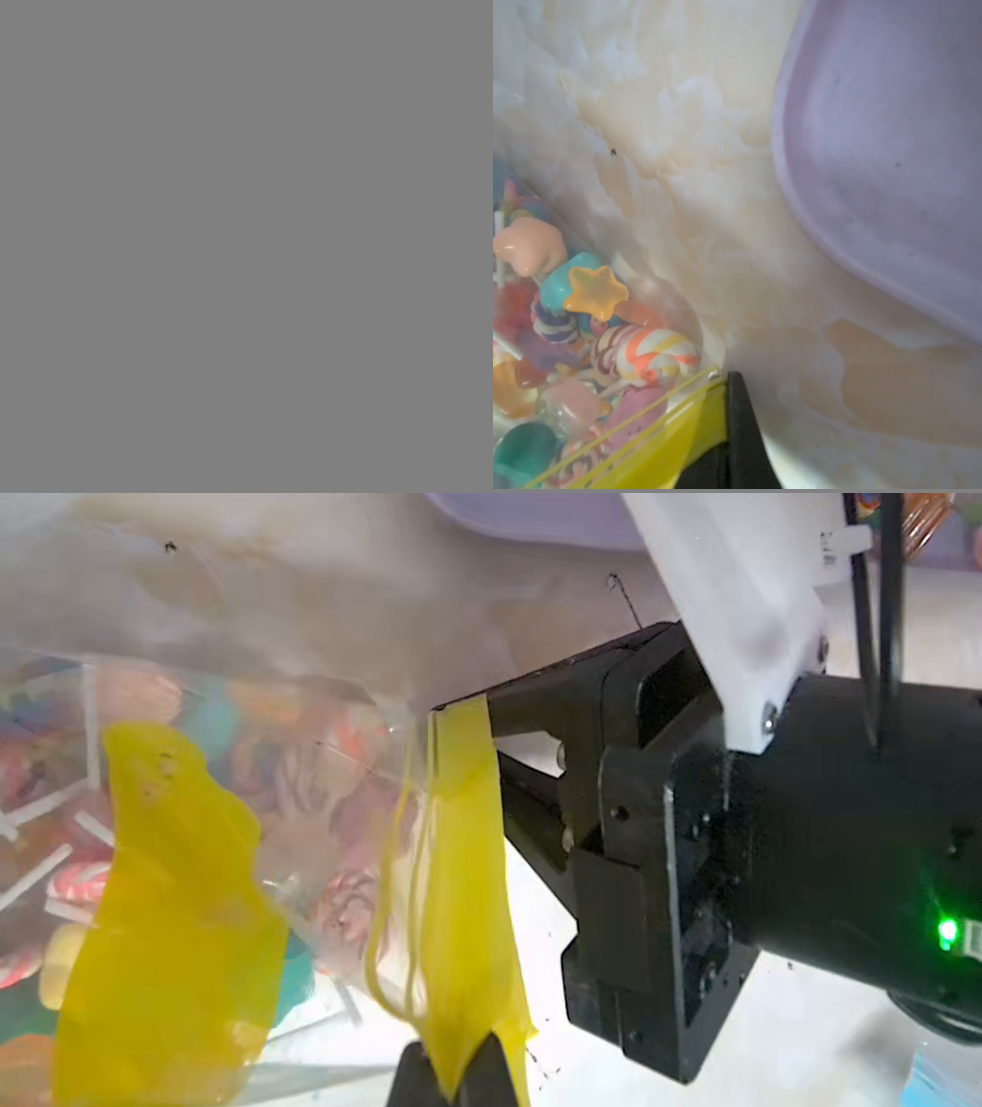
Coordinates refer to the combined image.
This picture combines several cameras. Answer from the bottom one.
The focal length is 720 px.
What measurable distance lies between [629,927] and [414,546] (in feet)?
0.42

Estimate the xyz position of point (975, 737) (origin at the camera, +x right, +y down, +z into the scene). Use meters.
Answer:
(0.086, -0.012, 0.137)

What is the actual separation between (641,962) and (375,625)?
12.2cm

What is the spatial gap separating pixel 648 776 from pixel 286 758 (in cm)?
11.1

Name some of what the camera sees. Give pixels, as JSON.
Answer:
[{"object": "yellow zip strip", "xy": [450, 908]}]

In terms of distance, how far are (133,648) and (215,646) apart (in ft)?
0.07

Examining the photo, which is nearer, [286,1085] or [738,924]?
[738,924]

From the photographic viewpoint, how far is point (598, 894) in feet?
0.50

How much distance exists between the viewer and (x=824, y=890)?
147 mm

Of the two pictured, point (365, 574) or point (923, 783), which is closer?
point (923, 783)

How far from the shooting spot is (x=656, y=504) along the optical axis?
0.421 ft

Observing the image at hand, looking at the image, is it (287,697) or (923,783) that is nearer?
(923,783)

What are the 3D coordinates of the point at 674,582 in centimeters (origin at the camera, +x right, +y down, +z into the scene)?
(3.4, -3.8, 13.3)

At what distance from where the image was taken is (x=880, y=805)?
0.455 ft

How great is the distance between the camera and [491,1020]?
0.10 metres

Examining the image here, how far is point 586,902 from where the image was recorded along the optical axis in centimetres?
15.6

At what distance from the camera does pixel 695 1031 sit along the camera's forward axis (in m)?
0.15

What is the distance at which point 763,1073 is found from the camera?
29.9 centimetres
